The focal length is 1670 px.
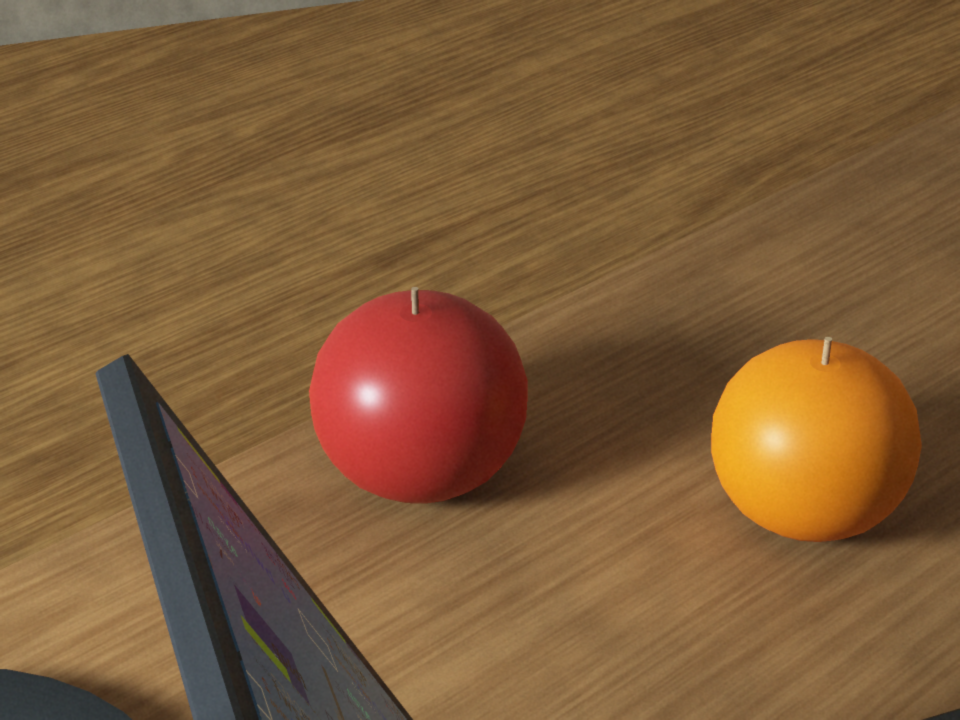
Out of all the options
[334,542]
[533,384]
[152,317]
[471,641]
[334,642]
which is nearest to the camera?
[334,642]

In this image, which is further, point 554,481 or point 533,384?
point 533,384

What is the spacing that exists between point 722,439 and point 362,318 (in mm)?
135

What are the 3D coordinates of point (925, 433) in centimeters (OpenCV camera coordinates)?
(17.4, 2.9, 65.3)

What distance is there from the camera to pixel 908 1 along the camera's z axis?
3.014 metres

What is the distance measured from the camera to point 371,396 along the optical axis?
578mm

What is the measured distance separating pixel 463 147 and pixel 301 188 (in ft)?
0.885

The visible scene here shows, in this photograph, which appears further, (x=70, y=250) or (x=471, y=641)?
(x=70, y=250)

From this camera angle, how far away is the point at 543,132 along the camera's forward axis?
2.618m

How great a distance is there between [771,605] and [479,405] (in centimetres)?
12.2

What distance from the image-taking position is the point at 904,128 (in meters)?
2.615

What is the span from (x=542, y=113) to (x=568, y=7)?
1.376 ft

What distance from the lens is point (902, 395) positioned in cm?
57.8

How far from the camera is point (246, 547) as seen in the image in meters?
0.349

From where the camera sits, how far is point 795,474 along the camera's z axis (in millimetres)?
563

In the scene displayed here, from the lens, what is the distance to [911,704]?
1.765 ft

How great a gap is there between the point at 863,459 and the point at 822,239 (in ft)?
0.759

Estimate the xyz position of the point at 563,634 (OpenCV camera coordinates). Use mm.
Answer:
(28, 93, 565)

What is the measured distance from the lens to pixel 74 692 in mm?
526

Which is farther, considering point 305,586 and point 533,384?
point 533,384

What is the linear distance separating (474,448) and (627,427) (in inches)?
3.72

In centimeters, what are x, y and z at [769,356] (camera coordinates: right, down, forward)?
(10.2, -0.1, 58.8)

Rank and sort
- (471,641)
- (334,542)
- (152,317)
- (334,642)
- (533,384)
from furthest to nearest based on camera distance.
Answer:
(152,317) > (533,384) > (334,542) > (471,641) > (334,642)
